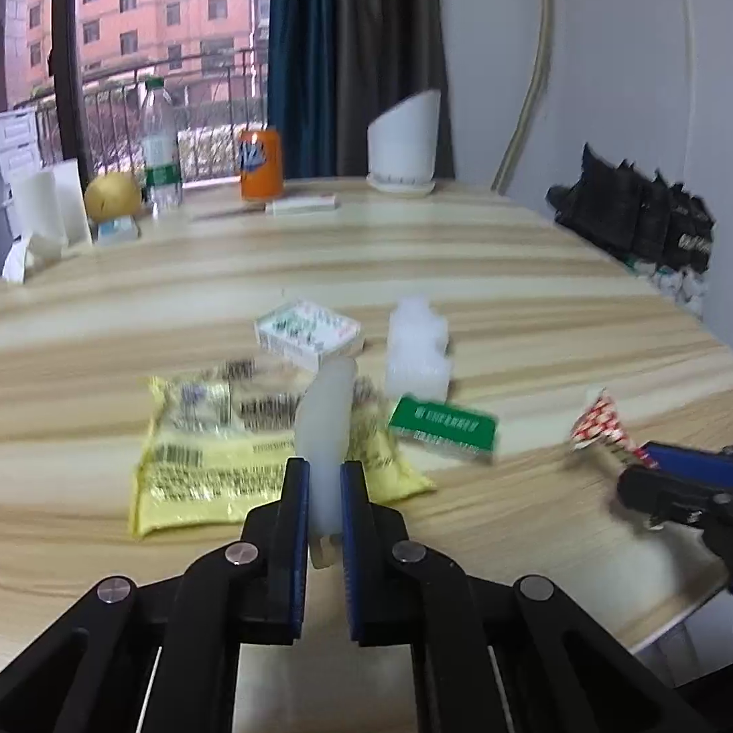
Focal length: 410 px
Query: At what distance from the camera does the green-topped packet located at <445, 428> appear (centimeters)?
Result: approx. 17.7 cm
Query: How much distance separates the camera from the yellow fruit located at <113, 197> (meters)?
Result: approx. 0.487 m
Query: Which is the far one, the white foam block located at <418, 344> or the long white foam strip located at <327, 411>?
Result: the white foam block
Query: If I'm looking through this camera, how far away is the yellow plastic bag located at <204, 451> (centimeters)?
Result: approx. 18.4 cm
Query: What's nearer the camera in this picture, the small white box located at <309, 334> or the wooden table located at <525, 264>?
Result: the small white box
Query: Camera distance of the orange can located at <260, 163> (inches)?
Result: approx. 20.8 in
